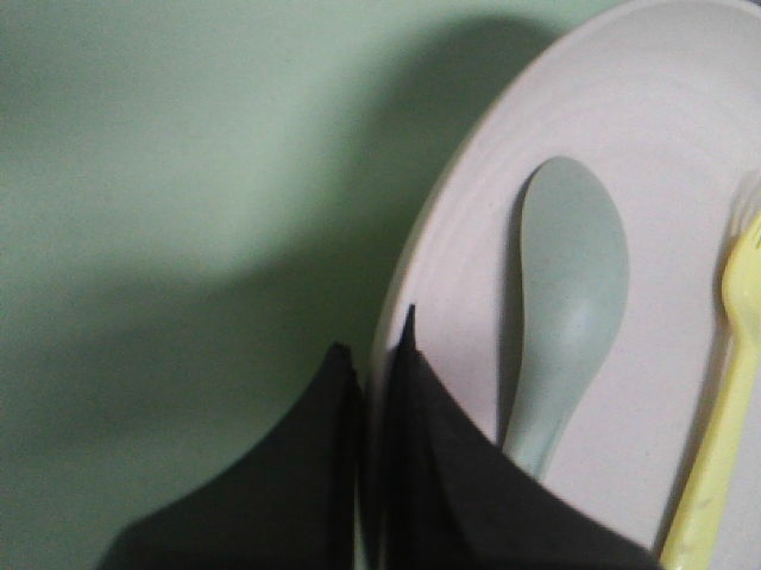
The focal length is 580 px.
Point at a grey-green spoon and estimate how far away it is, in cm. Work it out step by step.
Pixel: (574, 260)
Opposite edges: (559, 437), (581, 165)
Span in pixels = sqrt((581 - 559)^2 + (437 - 165)^2) = 273 px
Real span: about 8.1 cm
Distance from the camera = focal length * real span / span in pixels = 580 * 8.1 / 273 = 17.2 cm
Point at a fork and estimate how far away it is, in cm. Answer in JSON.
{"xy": [691, 539], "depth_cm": 21.0}
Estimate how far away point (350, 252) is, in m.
0.17
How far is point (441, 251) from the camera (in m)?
0.15
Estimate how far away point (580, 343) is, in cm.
16.7
